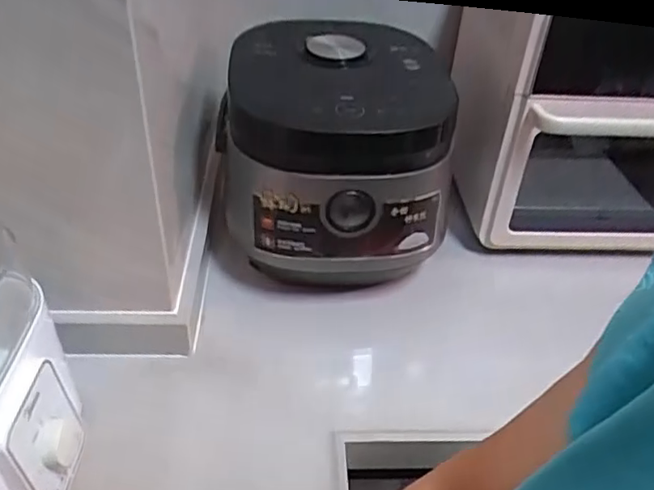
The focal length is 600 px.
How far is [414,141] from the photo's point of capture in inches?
25.06

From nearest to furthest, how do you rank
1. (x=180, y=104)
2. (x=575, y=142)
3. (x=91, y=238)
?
(x=91, y=238) → (x=575, y=142) → (x=180, y=104)

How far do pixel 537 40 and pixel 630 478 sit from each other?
52.6cm

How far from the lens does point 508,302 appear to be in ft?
2.745

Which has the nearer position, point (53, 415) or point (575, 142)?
point (53, 415)

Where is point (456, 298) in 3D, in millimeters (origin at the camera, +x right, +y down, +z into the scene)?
(178, 74, 814)

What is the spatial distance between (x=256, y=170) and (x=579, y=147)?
39.7 centimetres

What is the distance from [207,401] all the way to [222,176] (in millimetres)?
309

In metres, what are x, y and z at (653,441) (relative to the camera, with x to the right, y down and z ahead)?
(0.107, 0.064, 0.195)

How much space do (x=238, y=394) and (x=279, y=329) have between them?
11.5 cm

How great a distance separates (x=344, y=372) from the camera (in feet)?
2.616

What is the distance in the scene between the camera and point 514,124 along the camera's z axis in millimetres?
672

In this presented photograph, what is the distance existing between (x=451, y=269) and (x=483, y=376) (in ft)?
0.569

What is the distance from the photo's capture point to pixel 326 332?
2.523 ft

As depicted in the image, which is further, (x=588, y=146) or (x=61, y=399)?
(x=588, y=146)

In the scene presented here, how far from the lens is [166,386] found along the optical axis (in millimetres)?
636

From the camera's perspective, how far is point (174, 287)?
0.661 meters

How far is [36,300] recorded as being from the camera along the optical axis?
1.692ft

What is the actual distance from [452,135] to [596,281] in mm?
344

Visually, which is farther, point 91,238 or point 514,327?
point 514,327

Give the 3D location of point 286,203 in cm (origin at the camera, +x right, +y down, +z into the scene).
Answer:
(-4.6, -4.6, 66.4)

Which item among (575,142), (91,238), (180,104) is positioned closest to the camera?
(91,238)

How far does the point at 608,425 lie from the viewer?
20.6cm
